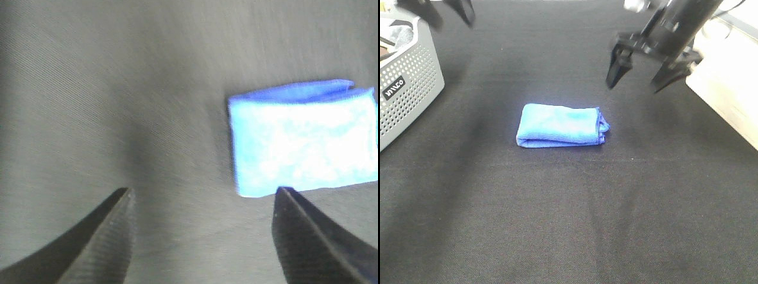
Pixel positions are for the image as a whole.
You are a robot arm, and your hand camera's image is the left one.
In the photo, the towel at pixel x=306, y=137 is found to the right of the gripper.
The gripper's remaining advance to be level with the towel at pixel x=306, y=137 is 215 mm.
